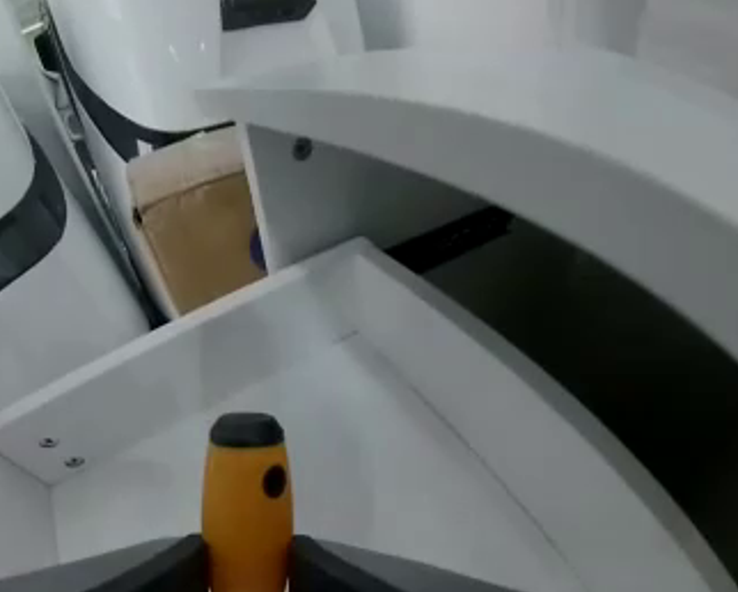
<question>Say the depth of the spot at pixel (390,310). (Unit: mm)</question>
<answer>247 mm.</answer>
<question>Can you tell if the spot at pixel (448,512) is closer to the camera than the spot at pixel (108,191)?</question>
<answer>Yes.</answer>
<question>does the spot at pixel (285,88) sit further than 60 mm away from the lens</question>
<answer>Yes.</answer>
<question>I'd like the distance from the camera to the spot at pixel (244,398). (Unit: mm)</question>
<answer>243 mm.</answer>
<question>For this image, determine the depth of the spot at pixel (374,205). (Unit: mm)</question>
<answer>274 mm.</answer>
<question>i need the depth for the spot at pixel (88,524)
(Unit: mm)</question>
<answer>150 mm.</answer>
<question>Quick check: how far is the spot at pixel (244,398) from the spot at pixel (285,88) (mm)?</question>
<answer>211 mm.</answer>
